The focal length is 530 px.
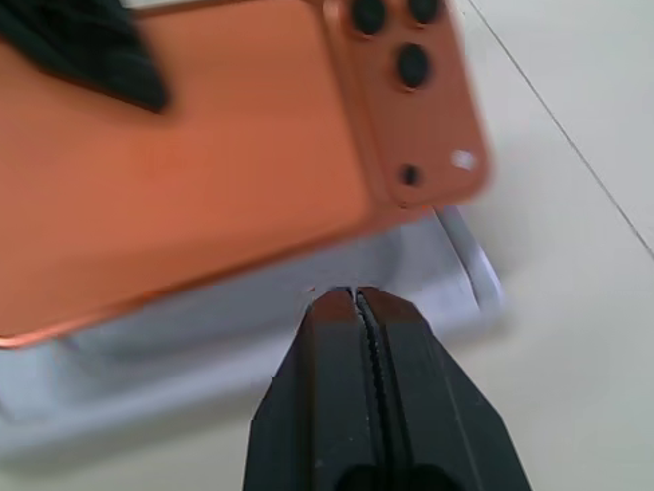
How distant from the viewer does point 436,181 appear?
0.583 ft

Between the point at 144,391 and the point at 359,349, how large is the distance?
13.2 cm

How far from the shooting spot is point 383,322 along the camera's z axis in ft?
0.254

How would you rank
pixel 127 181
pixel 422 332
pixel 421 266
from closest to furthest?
1. pixel 422 332
2. pixel 127 181
3. pixel 421 266

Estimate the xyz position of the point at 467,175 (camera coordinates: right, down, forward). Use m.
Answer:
(0.047, -0.024, 0.182)

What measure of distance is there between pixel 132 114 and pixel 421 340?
0.105 m

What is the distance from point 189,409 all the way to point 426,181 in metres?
0.111

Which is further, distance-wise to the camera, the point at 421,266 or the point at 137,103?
the point at 421,266

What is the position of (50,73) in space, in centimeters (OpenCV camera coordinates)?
(-7.2, -4.5, 13.7)

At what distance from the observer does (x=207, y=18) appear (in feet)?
0.491

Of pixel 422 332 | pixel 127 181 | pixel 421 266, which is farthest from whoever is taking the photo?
pixel 421 266

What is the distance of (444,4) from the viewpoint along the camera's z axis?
17.9cm

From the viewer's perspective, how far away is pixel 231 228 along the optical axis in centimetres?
14.9

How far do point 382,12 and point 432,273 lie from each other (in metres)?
0.101

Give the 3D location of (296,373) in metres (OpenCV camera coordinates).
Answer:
(-0.004, 0.017, 0.071)

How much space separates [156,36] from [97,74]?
0.019 m

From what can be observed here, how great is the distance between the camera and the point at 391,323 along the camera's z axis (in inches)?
3.03

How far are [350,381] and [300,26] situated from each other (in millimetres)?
127

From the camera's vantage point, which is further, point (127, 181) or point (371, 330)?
point (127, 181)

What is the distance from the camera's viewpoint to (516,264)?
0.232 metres

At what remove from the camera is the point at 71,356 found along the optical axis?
0.599 feet

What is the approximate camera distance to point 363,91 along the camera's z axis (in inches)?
6.64

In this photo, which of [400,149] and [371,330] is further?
[400,149]
